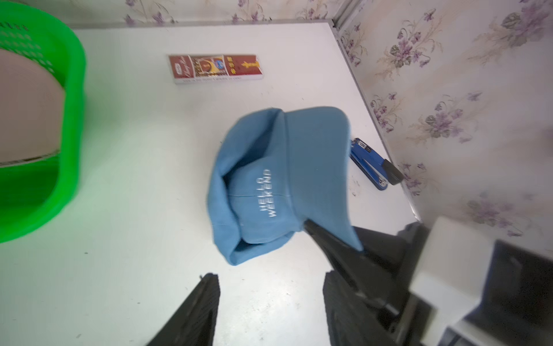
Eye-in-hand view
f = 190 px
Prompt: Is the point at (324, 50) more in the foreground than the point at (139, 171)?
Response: No.

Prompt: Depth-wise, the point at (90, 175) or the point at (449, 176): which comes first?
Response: the point at (90, 175)

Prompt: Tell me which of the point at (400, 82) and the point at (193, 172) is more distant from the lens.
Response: The point at (400, 82) lies farther out.

